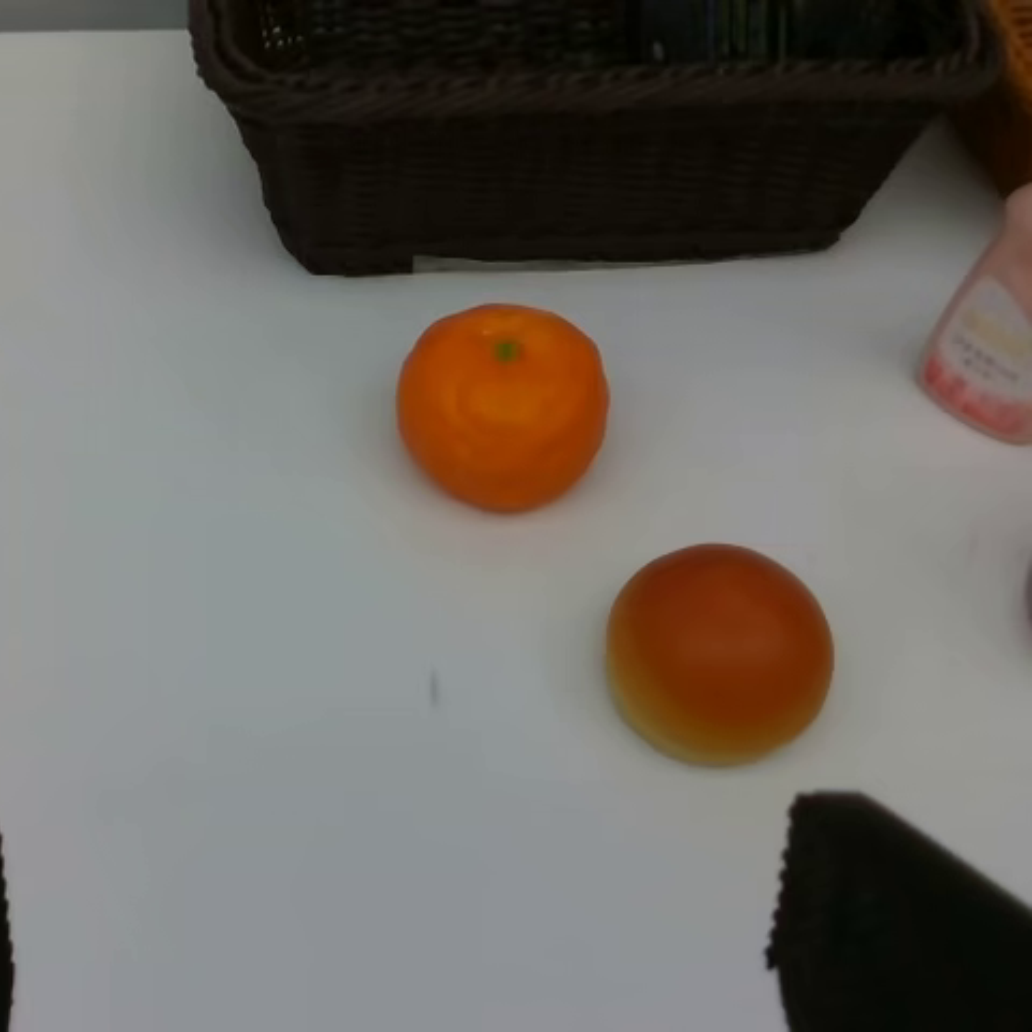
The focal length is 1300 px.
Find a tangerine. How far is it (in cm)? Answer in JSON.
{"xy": [499, 407], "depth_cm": 41.1}
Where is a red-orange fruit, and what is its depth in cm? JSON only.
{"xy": [721, 652], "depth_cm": 35.5}
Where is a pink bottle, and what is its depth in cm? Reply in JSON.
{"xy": [990, 332], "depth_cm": 42.9}
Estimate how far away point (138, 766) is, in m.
0.38
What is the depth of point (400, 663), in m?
0.40
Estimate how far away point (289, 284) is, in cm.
49.9
